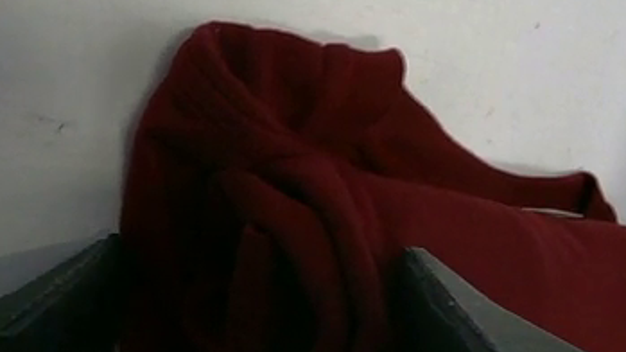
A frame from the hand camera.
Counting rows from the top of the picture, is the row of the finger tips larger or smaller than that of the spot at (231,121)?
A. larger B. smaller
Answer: A
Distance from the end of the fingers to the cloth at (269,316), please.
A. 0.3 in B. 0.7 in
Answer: B
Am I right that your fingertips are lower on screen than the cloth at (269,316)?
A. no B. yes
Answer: A
